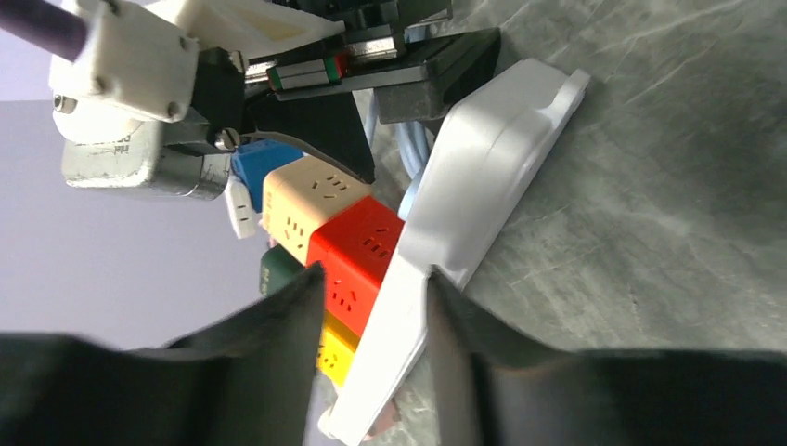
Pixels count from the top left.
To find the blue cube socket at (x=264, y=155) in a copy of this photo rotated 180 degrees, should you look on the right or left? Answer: Right
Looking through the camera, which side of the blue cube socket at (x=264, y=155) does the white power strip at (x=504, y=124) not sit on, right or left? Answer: Left
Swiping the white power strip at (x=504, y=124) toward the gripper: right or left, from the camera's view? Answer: Left
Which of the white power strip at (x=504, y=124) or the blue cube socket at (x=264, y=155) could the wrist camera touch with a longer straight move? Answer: The blue cube socket
